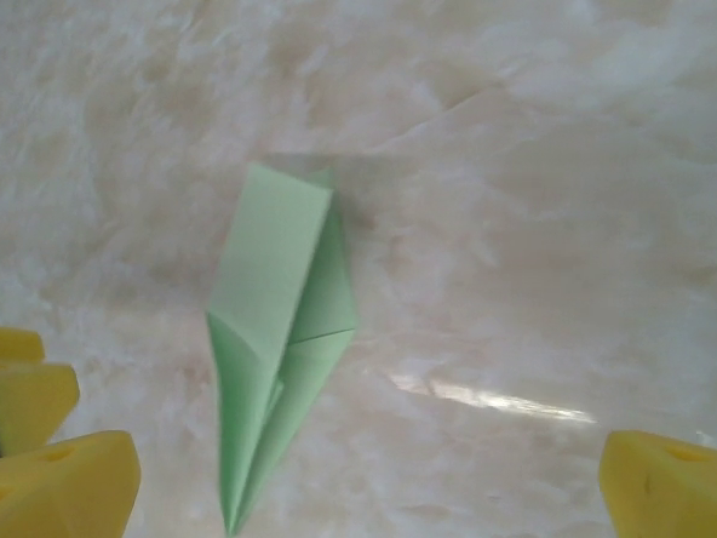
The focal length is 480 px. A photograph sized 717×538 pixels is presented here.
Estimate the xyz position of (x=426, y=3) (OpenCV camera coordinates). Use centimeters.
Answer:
(3.9, -15.3, 27.2)

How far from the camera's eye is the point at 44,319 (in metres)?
0.368

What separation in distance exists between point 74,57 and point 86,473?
47.9cm

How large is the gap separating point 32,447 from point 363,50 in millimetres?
254

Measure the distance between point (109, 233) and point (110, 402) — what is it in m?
0.124

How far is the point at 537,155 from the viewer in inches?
8.75

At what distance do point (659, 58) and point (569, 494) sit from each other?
19.0cm

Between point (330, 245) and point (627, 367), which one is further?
point (330, 245)

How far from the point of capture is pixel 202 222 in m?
0.313

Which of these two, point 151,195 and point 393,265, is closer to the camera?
point 393,265

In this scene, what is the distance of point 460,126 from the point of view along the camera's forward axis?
0.801 ft

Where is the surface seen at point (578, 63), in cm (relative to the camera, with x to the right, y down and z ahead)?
(10.4, -9.7, 22.3)

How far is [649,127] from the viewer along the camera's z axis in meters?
0.202

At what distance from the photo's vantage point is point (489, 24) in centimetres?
25.0

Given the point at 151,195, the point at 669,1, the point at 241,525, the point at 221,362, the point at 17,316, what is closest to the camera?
the point at 669,1

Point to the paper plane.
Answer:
[276,318]

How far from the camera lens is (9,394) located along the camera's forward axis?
0.135 metres

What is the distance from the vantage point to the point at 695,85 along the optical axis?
0.649ft
